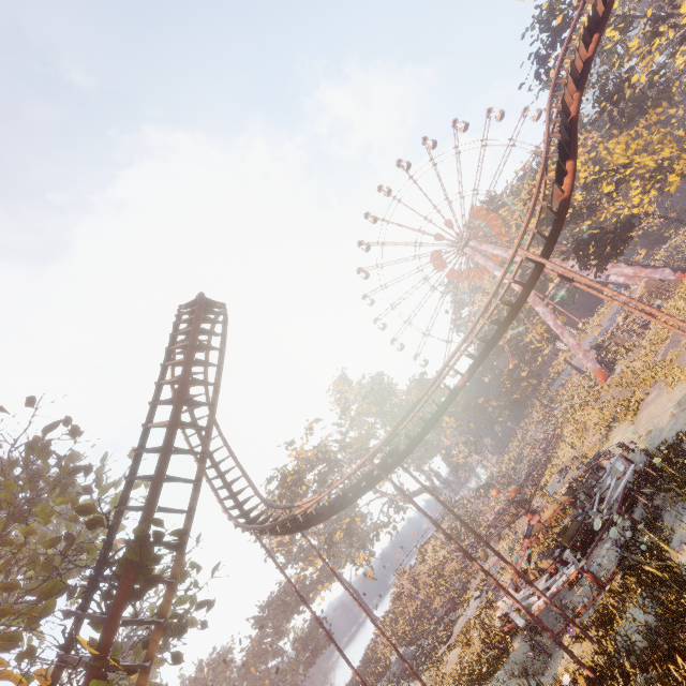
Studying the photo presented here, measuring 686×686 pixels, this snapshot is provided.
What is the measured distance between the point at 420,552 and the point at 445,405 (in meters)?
44.0

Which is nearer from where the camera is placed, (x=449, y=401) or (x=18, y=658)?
(x=18, y=658)

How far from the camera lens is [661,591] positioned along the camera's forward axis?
10.7 m

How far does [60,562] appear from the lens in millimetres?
11242

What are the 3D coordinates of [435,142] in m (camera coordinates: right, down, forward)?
(16.36, -35.47, 60.53)

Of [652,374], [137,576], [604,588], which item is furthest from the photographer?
[652,374]

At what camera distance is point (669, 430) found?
18594mm

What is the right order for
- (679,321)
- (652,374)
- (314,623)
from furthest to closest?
(314,623)
(652,374)
(679,321)

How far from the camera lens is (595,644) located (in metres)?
11.8

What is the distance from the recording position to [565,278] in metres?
13.6

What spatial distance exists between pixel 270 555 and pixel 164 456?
32.5ft

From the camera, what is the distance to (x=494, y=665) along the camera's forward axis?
50.2 feet

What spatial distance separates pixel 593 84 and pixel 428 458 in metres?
68.0

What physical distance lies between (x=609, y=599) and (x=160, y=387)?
18.8m

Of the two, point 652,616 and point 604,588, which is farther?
point 604,588

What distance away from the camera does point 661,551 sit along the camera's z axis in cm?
1241

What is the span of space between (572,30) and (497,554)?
76.0 feet

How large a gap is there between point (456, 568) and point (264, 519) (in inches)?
1288

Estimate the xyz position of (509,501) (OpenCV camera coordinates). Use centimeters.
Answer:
(829, 786, 1706)

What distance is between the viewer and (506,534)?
3481 centimetres

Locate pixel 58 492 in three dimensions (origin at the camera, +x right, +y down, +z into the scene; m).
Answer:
(-10.18, 5.35, 12.27)

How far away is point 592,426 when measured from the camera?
33531mm
